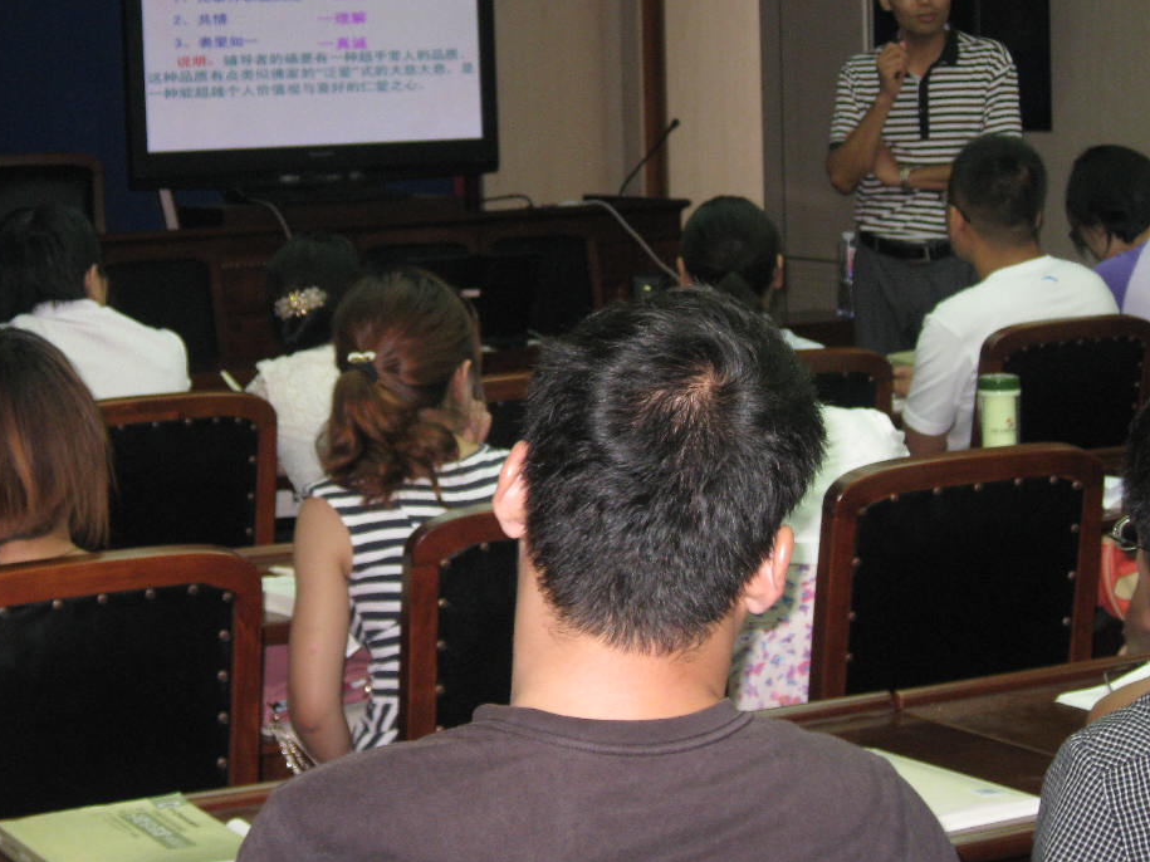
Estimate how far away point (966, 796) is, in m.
1.825
